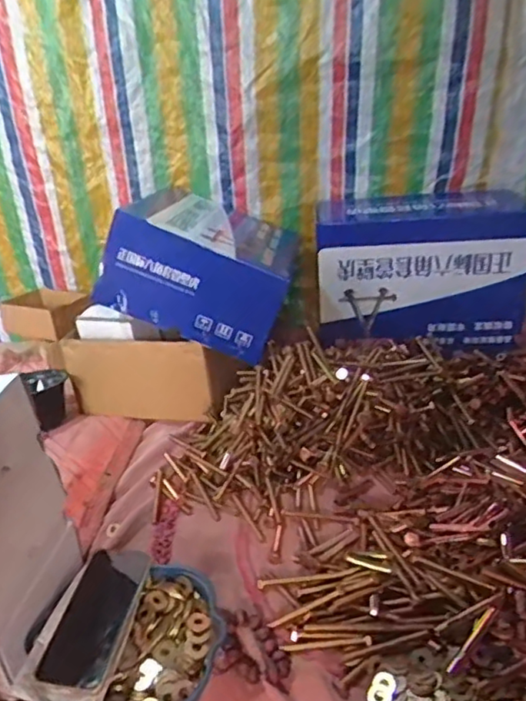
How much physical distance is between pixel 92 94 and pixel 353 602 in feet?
3.314

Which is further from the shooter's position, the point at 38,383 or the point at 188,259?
the point at 38,383

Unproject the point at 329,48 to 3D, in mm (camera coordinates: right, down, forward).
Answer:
(117, -534, 1112)

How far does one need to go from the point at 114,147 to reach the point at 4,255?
0.368 m

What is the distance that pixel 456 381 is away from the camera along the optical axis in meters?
1.021

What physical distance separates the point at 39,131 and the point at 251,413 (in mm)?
732

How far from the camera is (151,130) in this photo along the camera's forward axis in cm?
122.7

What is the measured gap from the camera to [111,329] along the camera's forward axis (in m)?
1.091

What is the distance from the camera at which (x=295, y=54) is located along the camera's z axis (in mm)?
1120

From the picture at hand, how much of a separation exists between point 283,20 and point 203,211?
357mm

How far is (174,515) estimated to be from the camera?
881 mm

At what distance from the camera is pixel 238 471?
933 mm

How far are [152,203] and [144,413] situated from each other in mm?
399

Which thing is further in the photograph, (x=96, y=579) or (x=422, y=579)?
(x=96, y=579)

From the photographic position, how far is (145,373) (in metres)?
1.073

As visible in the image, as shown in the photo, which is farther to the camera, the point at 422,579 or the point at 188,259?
the point at 188,259

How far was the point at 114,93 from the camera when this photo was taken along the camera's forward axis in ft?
3.899

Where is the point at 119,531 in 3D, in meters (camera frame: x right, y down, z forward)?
(-0.204, 0.258, 0.858)

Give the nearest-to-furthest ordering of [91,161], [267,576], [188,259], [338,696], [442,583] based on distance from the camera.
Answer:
1. [338,696]
2. [442,583]
3. [267,576]
4. [188,259]
5. [91,161]

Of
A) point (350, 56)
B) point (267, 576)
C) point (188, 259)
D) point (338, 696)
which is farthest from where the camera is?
point (350, 56)

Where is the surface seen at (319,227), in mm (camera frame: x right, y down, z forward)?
(107, -233, 1172)

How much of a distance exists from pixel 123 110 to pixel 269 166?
30.3 cm

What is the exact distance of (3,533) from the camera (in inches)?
26.16
